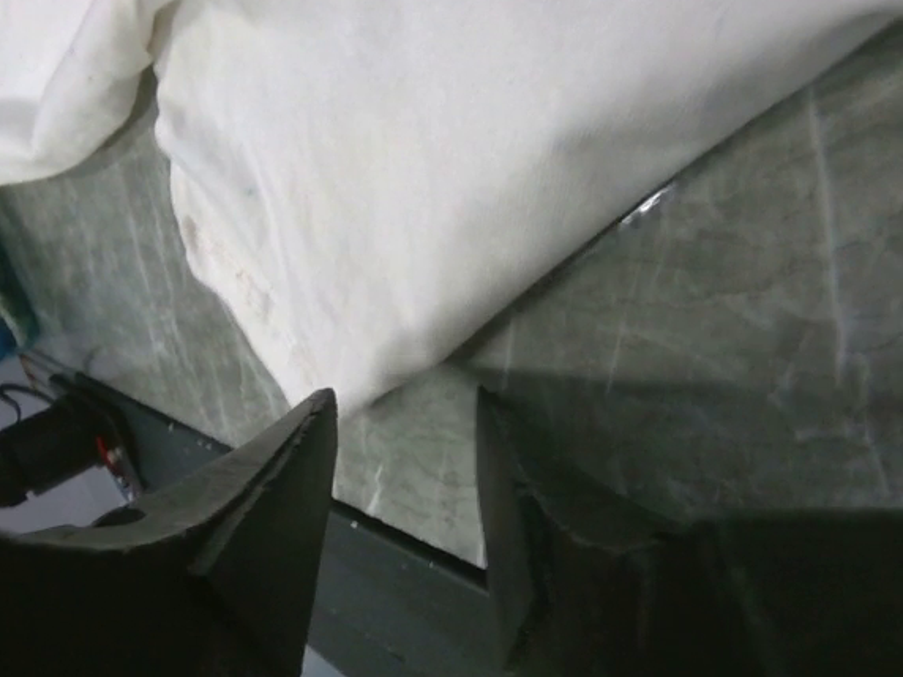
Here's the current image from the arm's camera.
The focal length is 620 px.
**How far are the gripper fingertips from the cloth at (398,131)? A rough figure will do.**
about 62 mm

